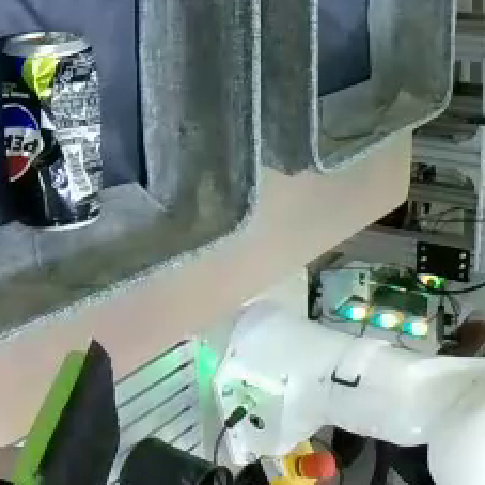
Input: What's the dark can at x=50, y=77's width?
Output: 5.8 centimeters.
